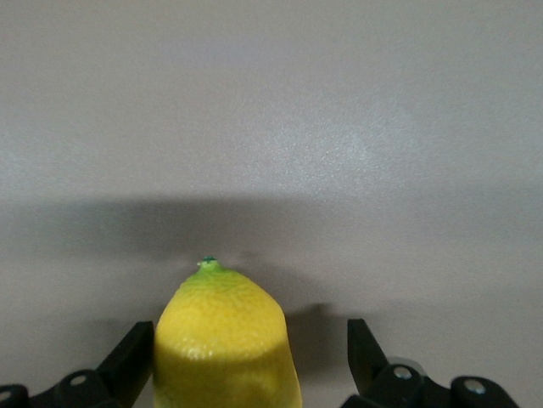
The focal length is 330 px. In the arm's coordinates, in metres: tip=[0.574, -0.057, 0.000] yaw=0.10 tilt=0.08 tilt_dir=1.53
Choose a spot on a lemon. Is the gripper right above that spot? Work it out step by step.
Lemon: at (226, 340)
Where the gripper would land: (251, 325)
Gap right in the picture ≈ -0.007 m
Gap up in the picture ≈ 0.012 m, ignoring height (the point only appears below the landing spot because of the viewpoint)
Picture right, in the arm's axes = (cos(yaw), sin(yaw)) = (cos(0.10), sin(0.10)) = (0.995, 0.100)
Picture up, in the arm's axes = (-sin(yaw), cos(yaw)) = (-0.100, 0.995)
Move = gap right × picture right + gap up × picture up = -0.007 × (0.995, 0.100) + 0.012 × (-0.100, 0.995) = (-0.008, 0.011) m
Goal = tip + move = (0.574, -0.057) + (-0.008, 0.011) = (0.566, -0.046) m
Distance to move = √((-0.008)² + 0.011²) = 0.014 m
Lined up (within 0.02 m)? 0.014 < 0.02, so yes
